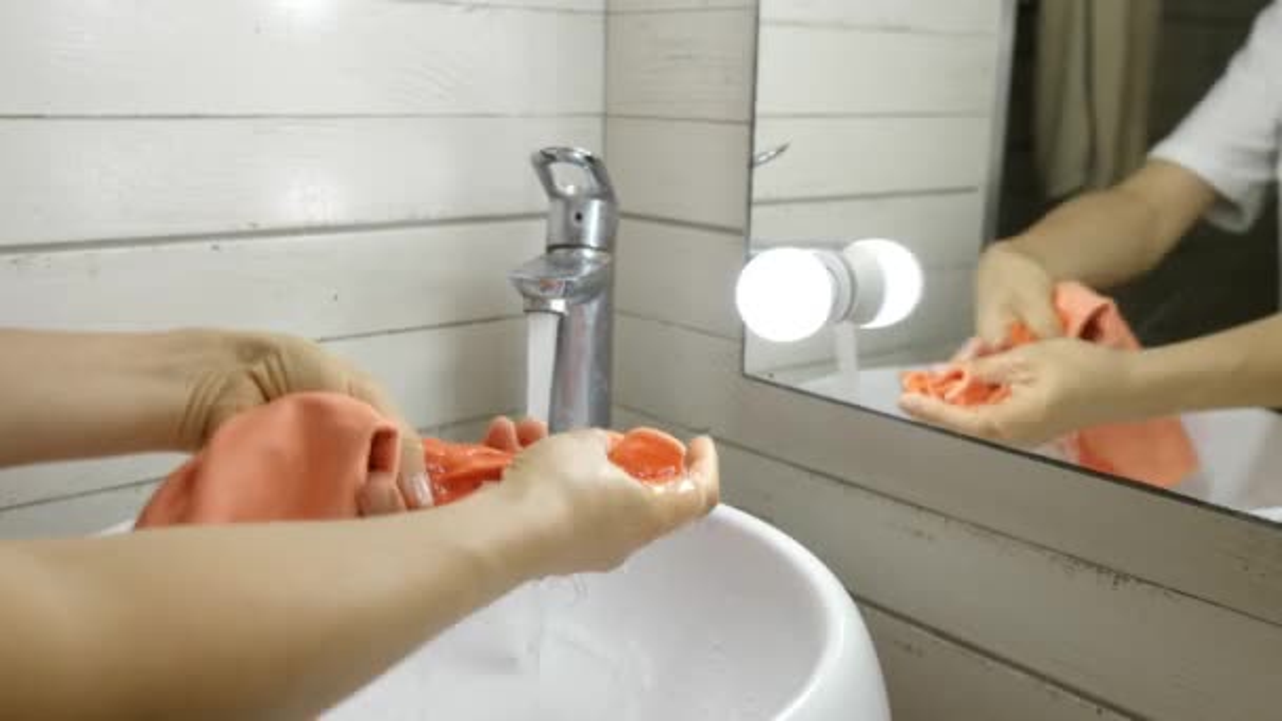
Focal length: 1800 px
Query: Distance of the chrome faucet @ (574, 287) relative to the surface at (57, 262)?
a) 34 cm b) 105 cm c) 60 cm d) 19 cm
Result: a
Query: Work out how far the orange cloth @ (338, 464) is from the camera's viewpoint.
a) 166 cm b) 61 cm c) 100 cm d) 273 cm
Result: c
Query: Which one is farther, camera-wise: the surface at (260, 557) or the surface at (57, 262)?
a) the surface at (260, 557) b) the surface at (57, 262)
Result: b
